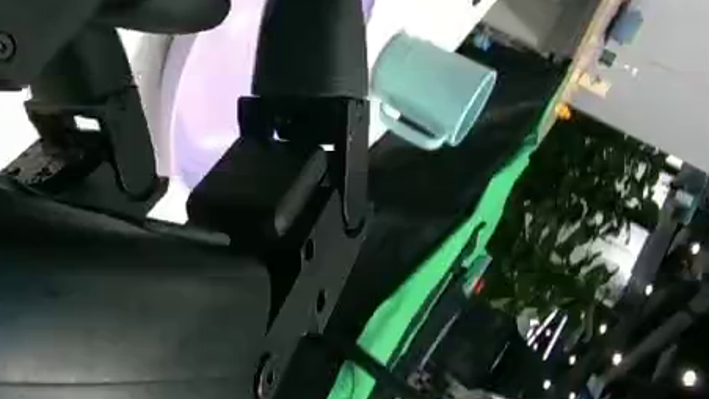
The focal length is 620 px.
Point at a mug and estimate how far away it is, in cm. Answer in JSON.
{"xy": [430, 90], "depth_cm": 55.3}
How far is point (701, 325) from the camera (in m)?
4.679
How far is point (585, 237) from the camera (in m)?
4.211
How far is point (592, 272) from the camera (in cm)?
421.3
